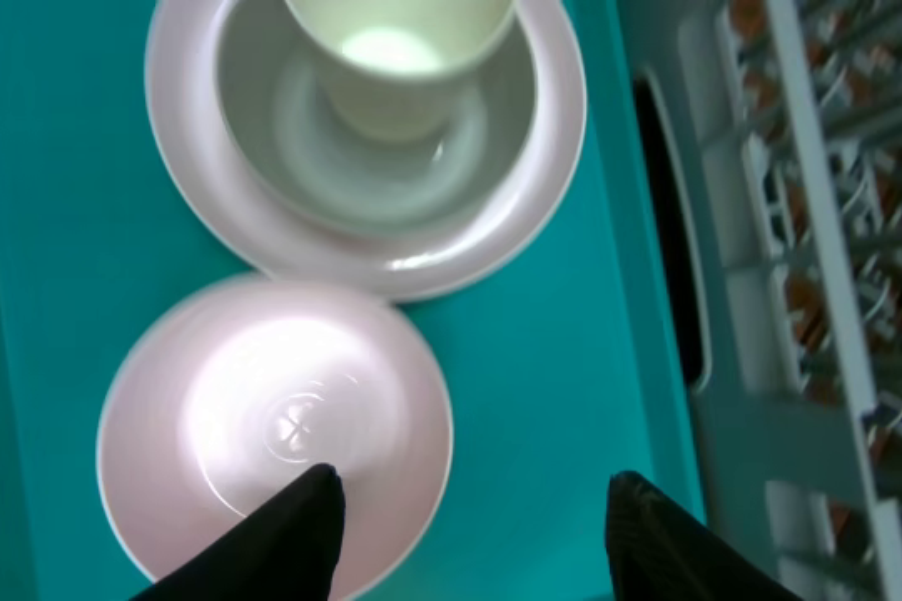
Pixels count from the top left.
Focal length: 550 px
From the fingertips, the distance to the small white cup comes to 21.3 cm.
The fingertips would draw level with the teal serving tray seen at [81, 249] after a forward move of 14.3 cm.
Measured left/right from the fingertips, the teal serving tray sits 16.7 cm left.
